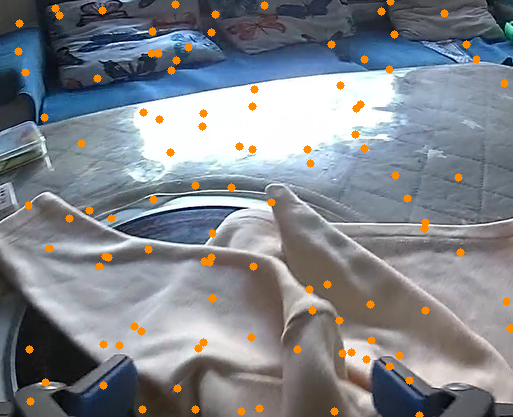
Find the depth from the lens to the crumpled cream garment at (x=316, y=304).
0.200 m
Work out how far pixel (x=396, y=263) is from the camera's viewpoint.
0.304 m
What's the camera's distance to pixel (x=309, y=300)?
0.204 m
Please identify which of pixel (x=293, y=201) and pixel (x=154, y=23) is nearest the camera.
pixel (x=293, y=201)
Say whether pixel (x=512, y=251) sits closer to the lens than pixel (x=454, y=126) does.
yes
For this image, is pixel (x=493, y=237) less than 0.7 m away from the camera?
yes
